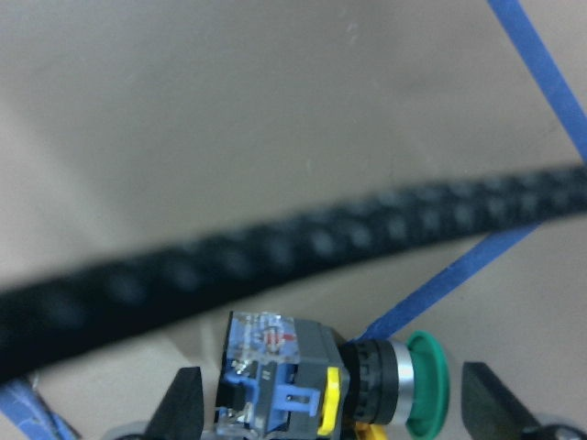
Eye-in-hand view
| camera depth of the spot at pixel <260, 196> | 16.2 centimetres |
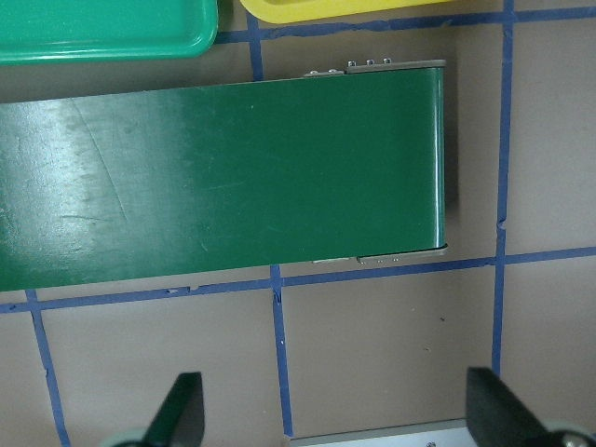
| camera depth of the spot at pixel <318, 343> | 46.9 centimetres |
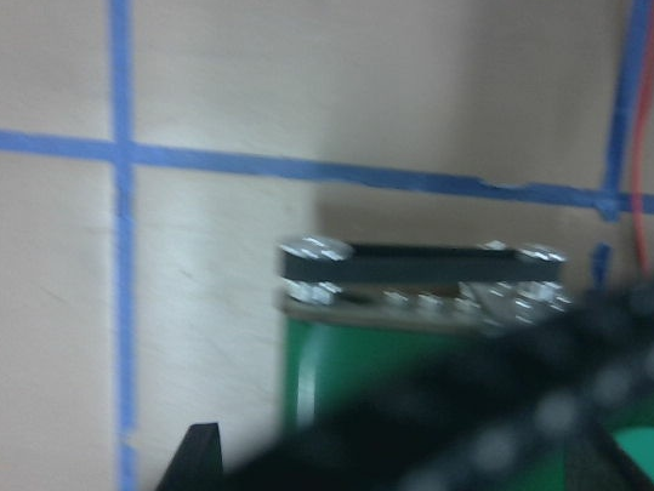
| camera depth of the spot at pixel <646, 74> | 25.9 centimetres |
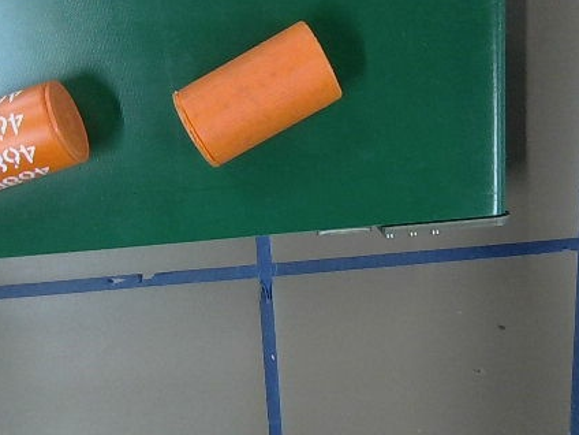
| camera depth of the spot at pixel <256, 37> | 36.0 centimetres |
